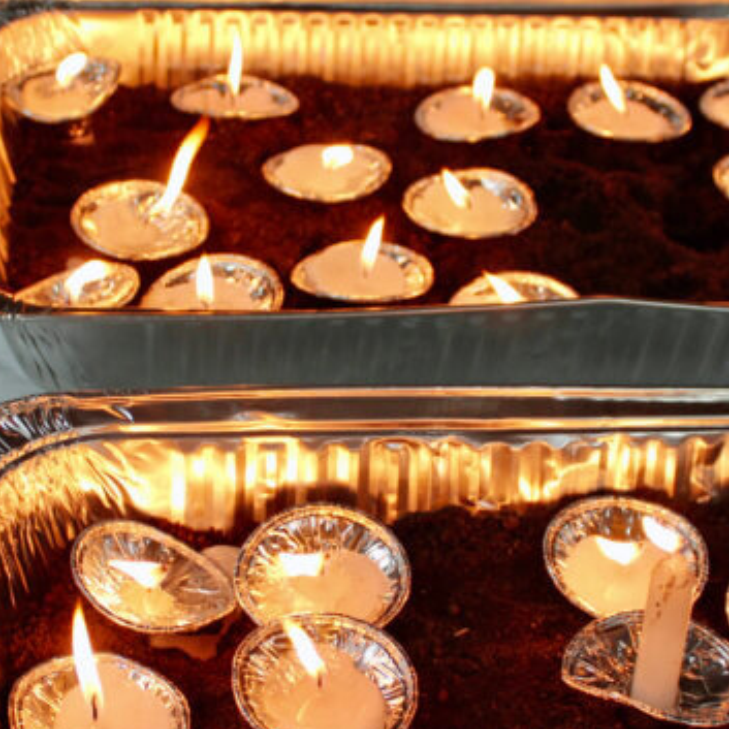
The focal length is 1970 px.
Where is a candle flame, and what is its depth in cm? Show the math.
Location: (85, 663)
Edges: (75, 606), (98, 717)
Span in pixels = sqrt((98 - 75)**2 + (717 - 606)**2) = 113 px
Physical span ~ 4.2 cm
Distance = focal length * physical span / span in pixels = 1970 * 4.2 / 113 = 73.2 cm
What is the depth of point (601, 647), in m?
0.788
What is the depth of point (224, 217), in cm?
98.5
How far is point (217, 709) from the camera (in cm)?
75.7
